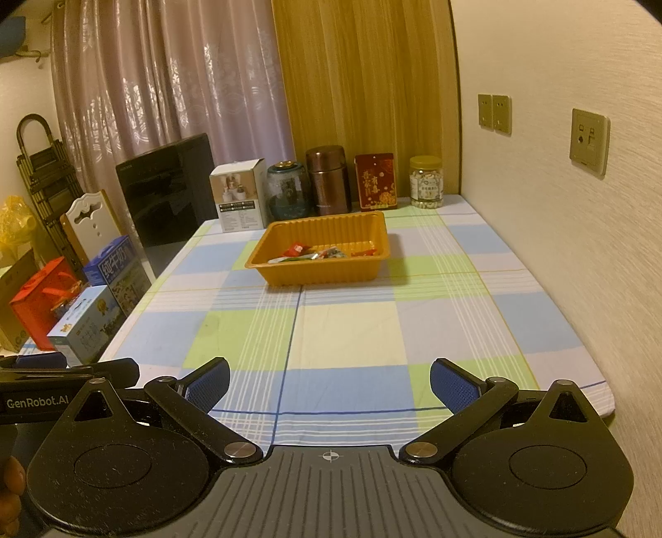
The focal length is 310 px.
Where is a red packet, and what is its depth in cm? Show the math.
Position in the image: (375, 178)
Opposite edges: (357, 183), (394, 180)
Apparent span = √((394 − 357)² + (183 − 180)²) = 37 px
True span ≈ 10.3 cm
Depth = focal length × true span ÷ apparent span = 310 × 10.3 ÷ 37 = 86.3 cm
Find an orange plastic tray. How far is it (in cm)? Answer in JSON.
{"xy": [355, 232], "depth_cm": 71.0}
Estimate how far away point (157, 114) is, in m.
1.419
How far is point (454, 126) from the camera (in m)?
0.789
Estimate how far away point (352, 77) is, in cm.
72.1
